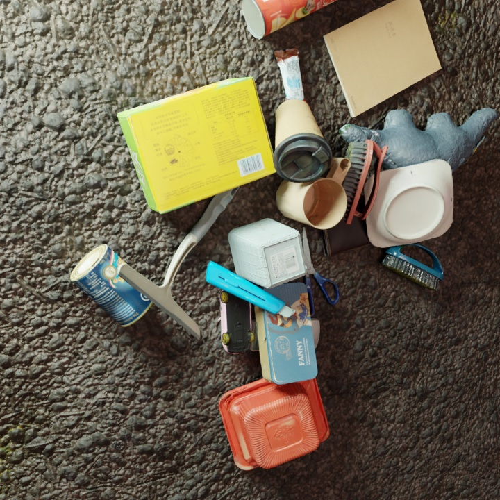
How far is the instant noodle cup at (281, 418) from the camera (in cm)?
113.6
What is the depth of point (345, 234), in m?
1.160
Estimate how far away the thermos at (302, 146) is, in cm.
101.7
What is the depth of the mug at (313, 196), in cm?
107.3
